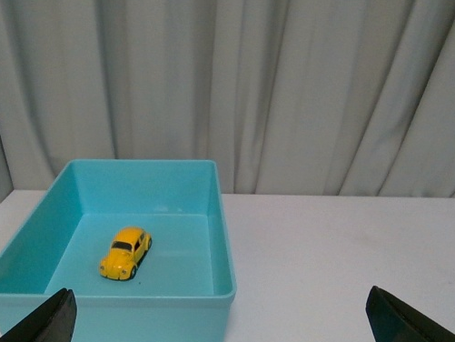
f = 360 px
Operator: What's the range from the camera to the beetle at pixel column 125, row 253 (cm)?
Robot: Roughly 46.7 centimetres.
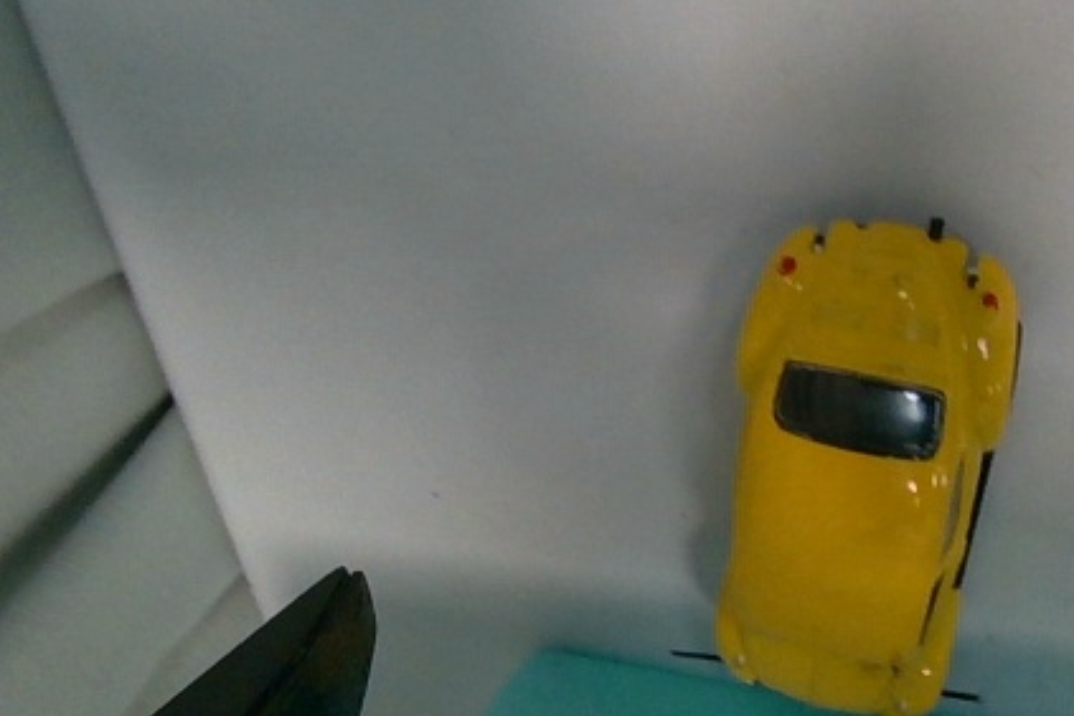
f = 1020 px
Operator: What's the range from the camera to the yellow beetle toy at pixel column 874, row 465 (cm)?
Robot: Roughly 15.4 centimetres.
